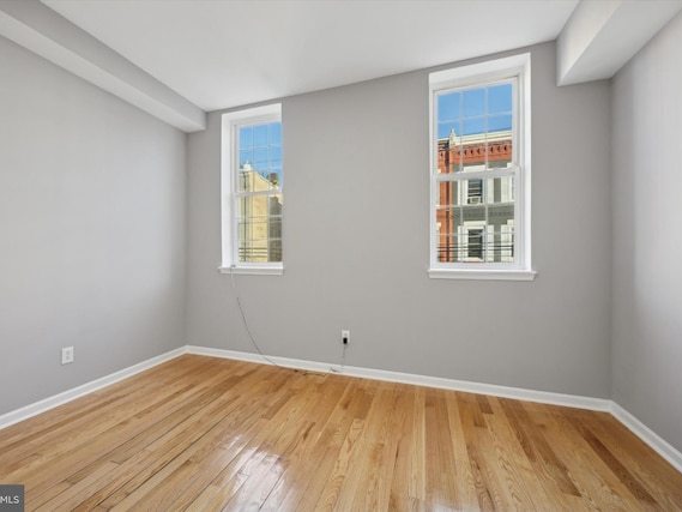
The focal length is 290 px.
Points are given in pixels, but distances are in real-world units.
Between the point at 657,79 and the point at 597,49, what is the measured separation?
0.36 m

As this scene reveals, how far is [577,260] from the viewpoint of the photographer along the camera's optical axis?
7.44 feet

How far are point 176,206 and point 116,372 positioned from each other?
1731 mm

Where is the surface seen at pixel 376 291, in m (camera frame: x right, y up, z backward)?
(0.31, -0.33, -2.69)

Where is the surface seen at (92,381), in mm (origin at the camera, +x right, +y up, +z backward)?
(-2055, -1038, -2300)

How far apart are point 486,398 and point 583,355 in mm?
755

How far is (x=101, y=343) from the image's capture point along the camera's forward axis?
2382mm

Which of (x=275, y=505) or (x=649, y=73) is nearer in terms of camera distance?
(x=275, y=505)

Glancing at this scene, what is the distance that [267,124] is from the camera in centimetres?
327

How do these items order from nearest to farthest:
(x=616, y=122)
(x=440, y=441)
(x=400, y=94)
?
(x=440, y=441) < (x=616, y=122) < (x=400, y=94)

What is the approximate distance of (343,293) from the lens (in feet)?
9.11

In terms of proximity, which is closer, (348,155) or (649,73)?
(649,73)

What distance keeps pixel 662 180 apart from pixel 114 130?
3.96 metres

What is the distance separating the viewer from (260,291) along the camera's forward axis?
3.04 m

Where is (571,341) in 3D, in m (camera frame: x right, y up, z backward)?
(1.69, -0.63, -2.28)

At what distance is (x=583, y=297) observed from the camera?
7.41 ft

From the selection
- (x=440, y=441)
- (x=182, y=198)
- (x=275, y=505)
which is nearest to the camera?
(x=275, y=505)

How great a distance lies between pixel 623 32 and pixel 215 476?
3270 mm

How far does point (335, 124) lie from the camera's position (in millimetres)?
2789

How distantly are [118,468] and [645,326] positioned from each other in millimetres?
3121

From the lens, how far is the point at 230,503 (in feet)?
4.21

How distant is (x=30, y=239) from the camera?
6.26ft

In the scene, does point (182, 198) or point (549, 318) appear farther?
point (182, 198)
